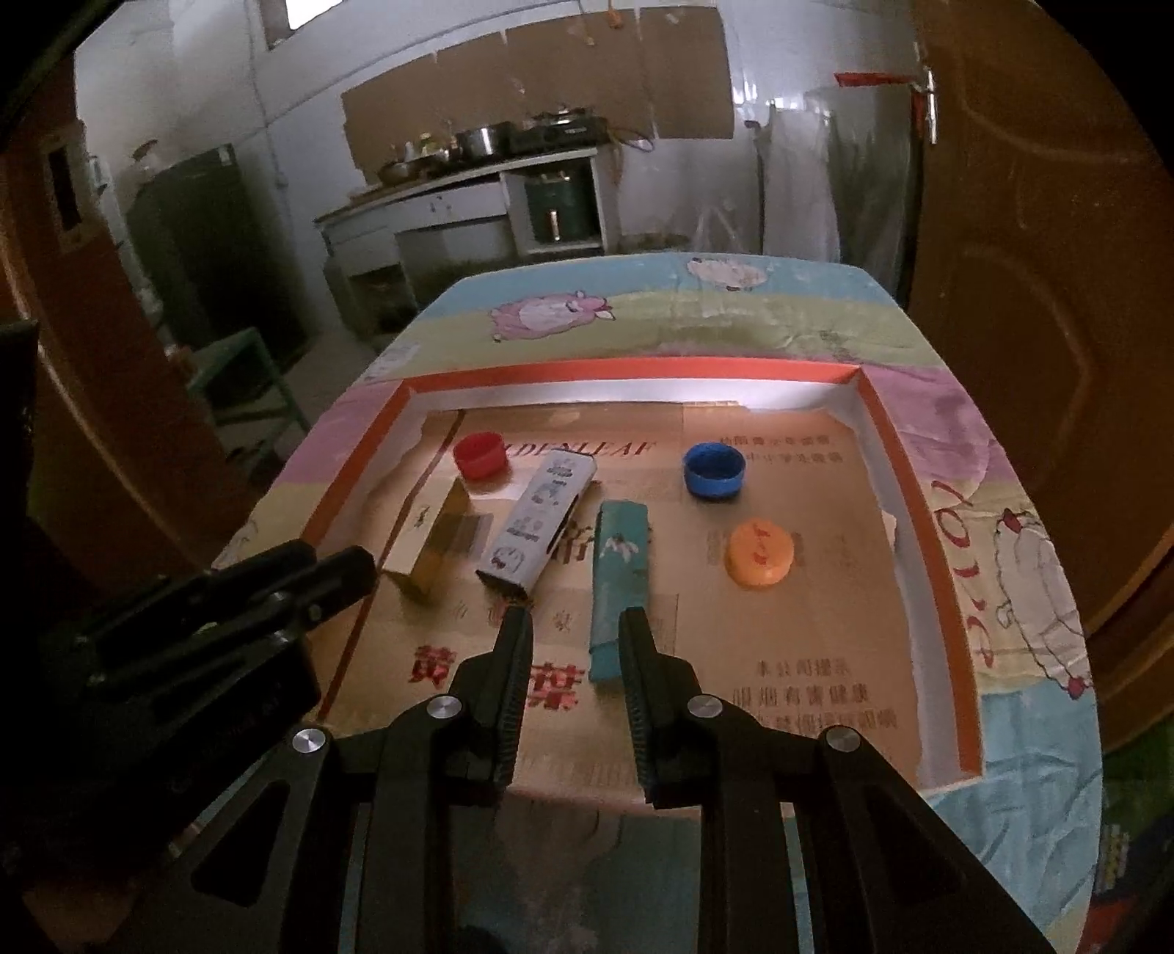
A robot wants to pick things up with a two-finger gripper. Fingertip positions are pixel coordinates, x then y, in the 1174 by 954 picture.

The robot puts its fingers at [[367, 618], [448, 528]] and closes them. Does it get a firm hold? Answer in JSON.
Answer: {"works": false, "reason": "finger_hits_object"}

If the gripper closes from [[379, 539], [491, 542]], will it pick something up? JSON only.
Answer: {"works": true}

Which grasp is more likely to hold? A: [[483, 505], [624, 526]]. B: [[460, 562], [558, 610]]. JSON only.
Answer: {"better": "B", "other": "blocked"}

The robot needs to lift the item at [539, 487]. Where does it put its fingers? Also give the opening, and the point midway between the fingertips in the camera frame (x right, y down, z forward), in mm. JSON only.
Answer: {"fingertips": [[496, 604], [607, 468]], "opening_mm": 90, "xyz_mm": [-11, 13, 210]}

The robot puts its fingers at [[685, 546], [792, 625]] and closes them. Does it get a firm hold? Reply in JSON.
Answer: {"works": false, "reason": "slips"}

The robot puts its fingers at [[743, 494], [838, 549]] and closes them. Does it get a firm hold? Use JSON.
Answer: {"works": false, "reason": "misses"}

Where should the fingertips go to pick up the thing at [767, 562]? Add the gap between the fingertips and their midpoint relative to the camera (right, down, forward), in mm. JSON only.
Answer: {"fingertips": [[702, 545], [813, 575]], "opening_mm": 51, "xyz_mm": [76, 25, 181]}

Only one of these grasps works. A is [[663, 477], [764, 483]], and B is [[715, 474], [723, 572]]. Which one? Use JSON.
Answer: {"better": "A", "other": "finger_hits_object"}

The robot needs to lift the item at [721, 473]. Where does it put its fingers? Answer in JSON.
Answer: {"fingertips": [[663, 473], [765, 482]]}

